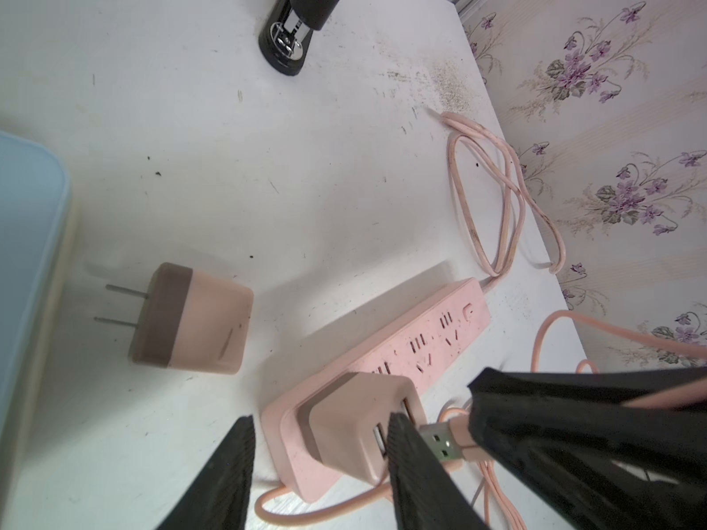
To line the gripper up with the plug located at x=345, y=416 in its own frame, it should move 0.9 centimetres right and 2.0 centimetres down.
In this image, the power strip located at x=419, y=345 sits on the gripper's right.
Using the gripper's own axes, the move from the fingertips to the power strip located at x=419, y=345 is 6.7 centimetres right, 5.7 centimetres down and 10.1 centimetres forward.
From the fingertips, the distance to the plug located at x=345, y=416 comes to 3.0 centimetres.
